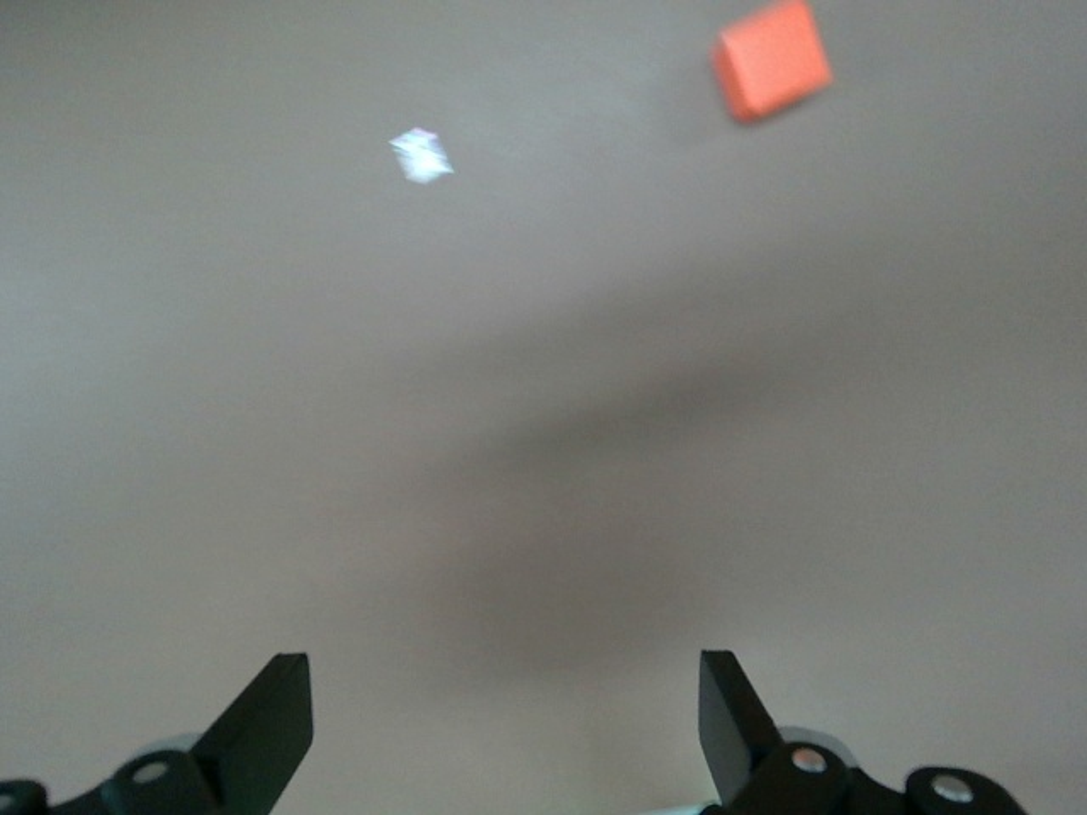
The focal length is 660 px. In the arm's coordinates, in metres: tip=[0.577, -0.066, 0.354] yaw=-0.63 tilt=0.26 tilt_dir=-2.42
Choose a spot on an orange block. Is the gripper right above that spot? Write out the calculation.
Orange block: pixel (771, 63)
Spot straight below the gripper: (561, 338)
Offset right in the image ≈ 0.132 m
Offset up in the image ≈ 0.180 m
Image right, in the arm's axes = (cos(yaw), sin(yaw)) = (cos(-0.63), sin(-0.63)) = (0.808, -0.589)
Image up, in the arm's axes = (-sin(yaw), cos(yaw)) = (0.589, 0.808)
Move = offset right · image right + offset up · image up = 0.132 · (0.808, -0.589) + 0.180 · (0.589, 0.808) = (0.213, 0.068) m
Goal = tip + move = (0.577, -0.066) + (0.213, 0.068) = (0.790, 0.002) m
Length of the move = √(0.213² + 0.068²) = 0.224 m
Lined up (within 0.02 m)? 0.224 ≥ 0.02, so no
